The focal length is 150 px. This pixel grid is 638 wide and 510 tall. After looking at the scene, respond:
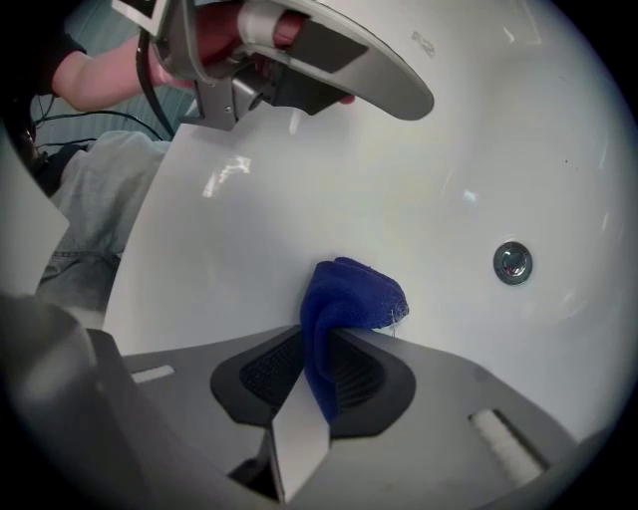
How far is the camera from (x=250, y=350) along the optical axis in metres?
0.066

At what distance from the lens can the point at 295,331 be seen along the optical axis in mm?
97

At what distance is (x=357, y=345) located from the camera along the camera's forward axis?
0.074 metres

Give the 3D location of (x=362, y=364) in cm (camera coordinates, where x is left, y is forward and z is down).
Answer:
(-2.3, 6.6, 5.7)

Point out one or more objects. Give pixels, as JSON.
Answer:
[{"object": "crumpled blue cloth", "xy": [352, 292]}]

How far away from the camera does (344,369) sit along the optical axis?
0.263 ft

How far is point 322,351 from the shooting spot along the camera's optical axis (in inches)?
3.94

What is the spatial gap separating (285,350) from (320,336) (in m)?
0.028

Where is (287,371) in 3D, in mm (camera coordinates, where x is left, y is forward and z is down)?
(20, 86, 80)

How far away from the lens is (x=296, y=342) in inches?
3.82

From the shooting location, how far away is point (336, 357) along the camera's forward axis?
91 mm

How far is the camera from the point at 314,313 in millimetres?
110

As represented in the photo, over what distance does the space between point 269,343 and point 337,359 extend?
0.155 ft

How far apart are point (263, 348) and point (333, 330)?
0.049 m
